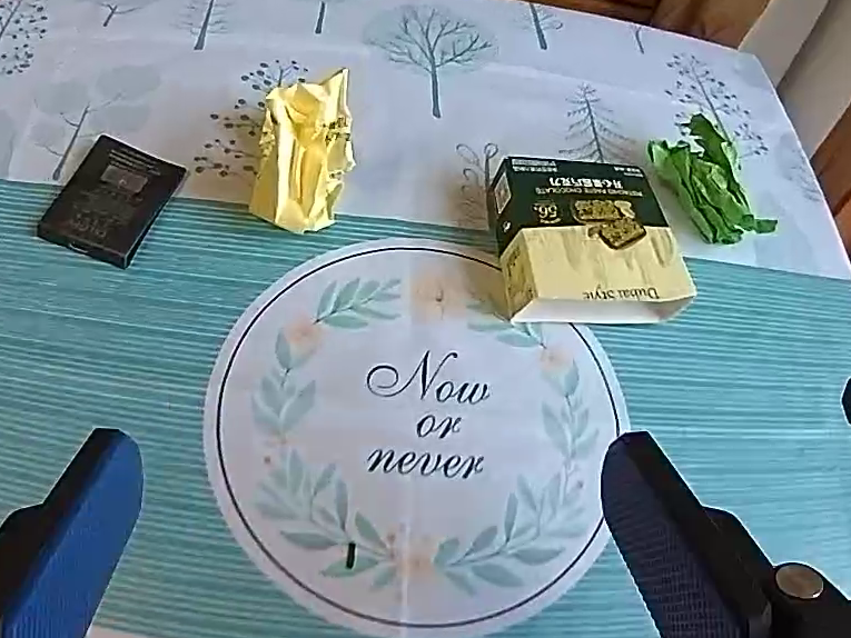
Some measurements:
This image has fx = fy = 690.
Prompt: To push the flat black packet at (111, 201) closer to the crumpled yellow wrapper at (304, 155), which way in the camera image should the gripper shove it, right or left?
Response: right

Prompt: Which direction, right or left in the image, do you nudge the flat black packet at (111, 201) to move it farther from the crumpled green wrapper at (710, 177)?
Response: left

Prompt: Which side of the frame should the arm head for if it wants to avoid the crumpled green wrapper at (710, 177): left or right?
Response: left

